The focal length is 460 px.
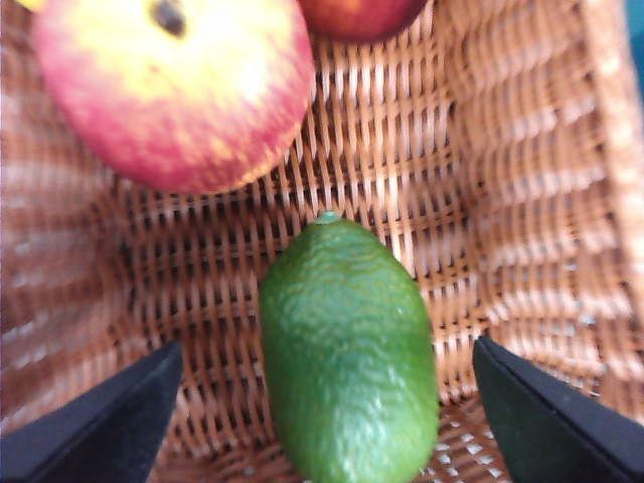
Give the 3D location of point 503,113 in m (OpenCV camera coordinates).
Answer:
(0.061, -0.045, 0.161)

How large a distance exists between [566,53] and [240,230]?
0.122 m

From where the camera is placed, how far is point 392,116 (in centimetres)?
17.8

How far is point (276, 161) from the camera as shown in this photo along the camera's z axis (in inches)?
5.36

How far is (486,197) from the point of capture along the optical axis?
6.81 inches

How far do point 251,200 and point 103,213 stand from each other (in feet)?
0.167

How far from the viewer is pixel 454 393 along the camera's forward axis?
18.1cm

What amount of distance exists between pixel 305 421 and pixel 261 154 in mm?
72

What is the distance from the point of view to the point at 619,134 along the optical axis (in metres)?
0.131

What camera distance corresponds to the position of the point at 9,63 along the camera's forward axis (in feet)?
0.428

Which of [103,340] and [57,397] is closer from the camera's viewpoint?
[57,397]

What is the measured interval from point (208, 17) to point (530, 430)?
0.113 m

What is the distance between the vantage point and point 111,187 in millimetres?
162

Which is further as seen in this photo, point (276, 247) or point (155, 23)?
point (276, 247)

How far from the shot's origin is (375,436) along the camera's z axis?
4.58 inches

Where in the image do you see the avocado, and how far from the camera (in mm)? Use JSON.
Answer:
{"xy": [347, 351], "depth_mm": 118}

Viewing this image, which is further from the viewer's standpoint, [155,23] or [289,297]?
[289,297]

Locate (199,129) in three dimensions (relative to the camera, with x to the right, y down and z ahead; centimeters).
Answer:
(-3.1, -2.7, 10.9)
